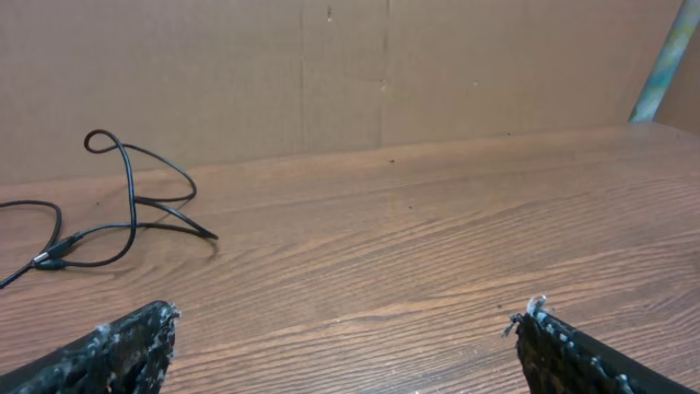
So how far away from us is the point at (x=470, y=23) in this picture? 0.632 m.
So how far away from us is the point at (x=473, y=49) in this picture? 0.656 m.
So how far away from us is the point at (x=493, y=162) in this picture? 0.631 m.
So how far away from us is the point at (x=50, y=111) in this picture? 0.493 m.
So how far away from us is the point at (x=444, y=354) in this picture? 0.289 m.
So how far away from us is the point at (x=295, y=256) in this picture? 0.391 m.
